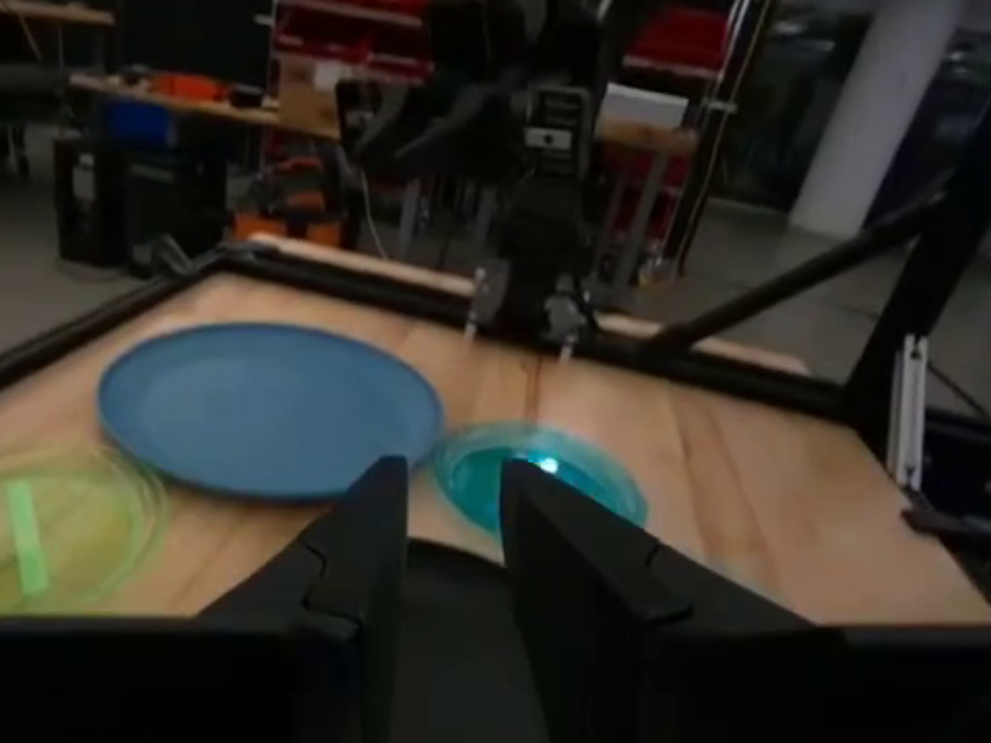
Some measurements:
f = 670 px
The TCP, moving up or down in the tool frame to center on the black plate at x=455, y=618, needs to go 195 mm down.
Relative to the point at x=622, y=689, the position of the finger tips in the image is higher.
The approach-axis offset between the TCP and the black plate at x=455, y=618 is 205 mm.
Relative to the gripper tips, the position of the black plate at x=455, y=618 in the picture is lower.
